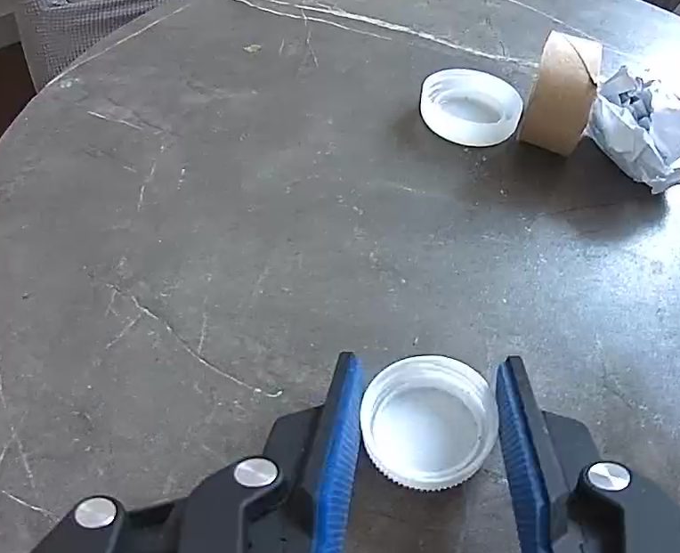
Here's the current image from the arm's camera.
Q: Depth of point (103,84) from the viewer?
[A] 37.0 centimeters [B] 103.1 centimeters [C] 22.2 centimeters [D] 61.8 centimeters
A: C
Q: Report the depth difference of point (654,300) with respect to point (329,472).
[A] 7.0 centimeters [B] 3.3 centimeters
A: A
Q: For the log: distance between point (103,84) and point (384,501)?
[A] 10.7 centimeters [B] 20.8 centimeters
A: B
Q: How much distance separates the camera from point (359,294)?
[A] 5.2 centimeters [B] 27.1 centimeters [C] 15.6 centimeters [D] 9.0 centimeters
A: C
Q: How far away does point (384,501) sit from the point where this was shot?
[A] 40.4 centimeters [B] 11.9 centimeters [C] 22.0 centimeters [D] 6.5 centimeters
A: B
Q: Straight-line distance, point (157,517) to point (654,300)?
[A] 7.0 centimeters [B] 3.2 centimeters [C] 15.4 centimeters [D] 33.6 centimeters
A: C
Q: Which is farther away in this picture, point (401,420) or point (157,517)?
[A] point (157,517) [B] point (401,420)
A: B
